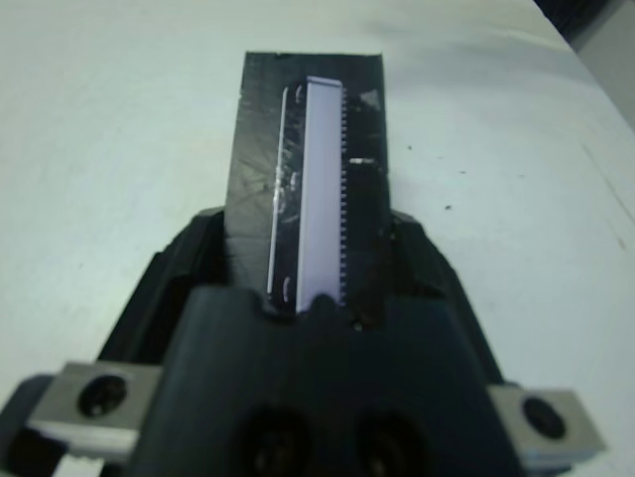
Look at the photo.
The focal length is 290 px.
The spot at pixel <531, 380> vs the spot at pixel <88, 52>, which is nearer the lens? the spot at pixel <531, 380>
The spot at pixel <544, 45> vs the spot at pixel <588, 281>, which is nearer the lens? the spot at pixel <588, 281>
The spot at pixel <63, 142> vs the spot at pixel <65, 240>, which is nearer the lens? the spot at pixel <65, 240>
